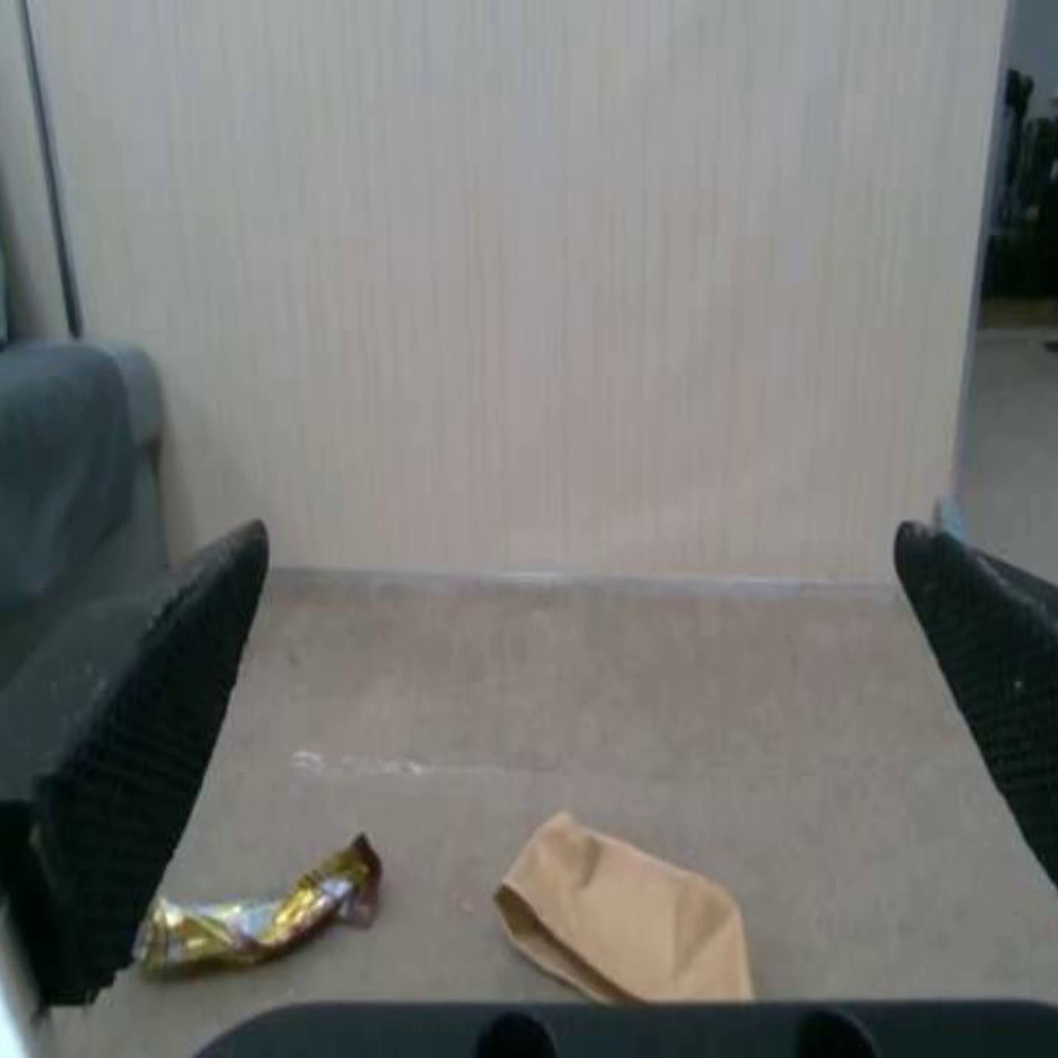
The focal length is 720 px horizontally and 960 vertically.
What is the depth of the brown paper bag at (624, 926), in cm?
48.3
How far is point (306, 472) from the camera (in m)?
1.159
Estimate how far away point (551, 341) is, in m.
1.058
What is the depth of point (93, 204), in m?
1.082
